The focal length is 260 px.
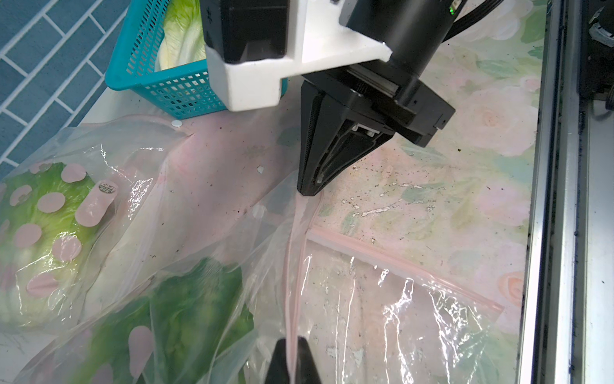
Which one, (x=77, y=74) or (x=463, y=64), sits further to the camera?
(x=77, y=74)

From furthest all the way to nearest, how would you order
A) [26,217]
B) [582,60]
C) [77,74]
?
[77,74], [582,60], [26,217]

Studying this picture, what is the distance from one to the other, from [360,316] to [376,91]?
0.20m

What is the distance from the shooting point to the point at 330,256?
292 millimetres

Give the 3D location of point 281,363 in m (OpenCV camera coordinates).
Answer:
(-0.008, 0.048, 0.078)

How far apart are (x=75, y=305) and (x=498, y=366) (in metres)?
0.47

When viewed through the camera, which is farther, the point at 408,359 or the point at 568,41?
the point at 568,41

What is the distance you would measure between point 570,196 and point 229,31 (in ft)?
1.16

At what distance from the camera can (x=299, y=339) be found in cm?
9.4

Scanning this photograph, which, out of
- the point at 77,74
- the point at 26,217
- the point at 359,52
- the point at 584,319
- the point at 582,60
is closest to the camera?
the point at 359,52

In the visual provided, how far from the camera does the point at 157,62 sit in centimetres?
37.8

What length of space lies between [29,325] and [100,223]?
120mm

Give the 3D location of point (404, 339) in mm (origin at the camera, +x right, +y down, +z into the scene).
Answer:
(90, 129, 251)

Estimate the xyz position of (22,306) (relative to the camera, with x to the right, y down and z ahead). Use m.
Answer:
(-0.295, 0.110, 0.253)

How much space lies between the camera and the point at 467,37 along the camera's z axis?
0.39 metres

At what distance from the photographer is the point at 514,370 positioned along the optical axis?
0.766 ft

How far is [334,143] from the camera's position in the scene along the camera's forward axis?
18.9 centimetres

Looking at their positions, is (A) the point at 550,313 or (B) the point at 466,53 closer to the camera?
(A) the point at 550,313

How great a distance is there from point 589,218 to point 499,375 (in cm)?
17.1

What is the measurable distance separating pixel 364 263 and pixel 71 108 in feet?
1.86

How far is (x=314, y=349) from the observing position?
25.8 centimetres

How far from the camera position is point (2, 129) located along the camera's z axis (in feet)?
1.24

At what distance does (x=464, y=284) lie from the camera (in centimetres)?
26.4
